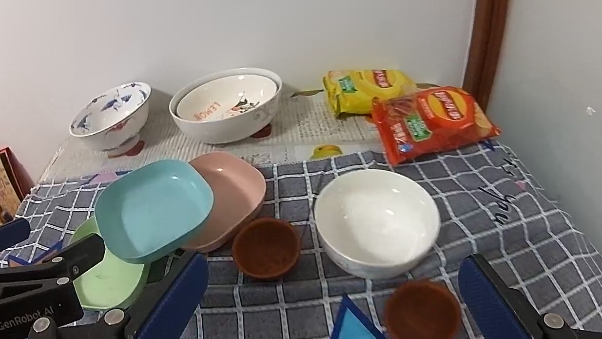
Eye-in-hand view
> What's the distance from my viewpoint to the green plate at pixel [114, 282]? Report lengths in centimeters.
approx. 26.6 cm
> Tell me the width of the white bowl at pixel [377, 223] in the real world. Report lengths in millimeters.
approx. 121 mm
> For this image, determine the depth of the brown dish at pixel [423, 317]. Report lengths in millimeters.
approx. 244 mm
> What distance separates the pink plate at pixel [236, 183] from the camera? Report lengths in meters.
approx. 0.384 m
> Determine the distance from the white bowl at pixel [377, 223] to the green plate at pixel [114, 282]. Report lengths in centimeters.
approx. 32.1 cm
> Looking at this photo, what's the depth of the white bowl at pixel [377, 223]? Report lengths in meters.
approx. 0.328 m
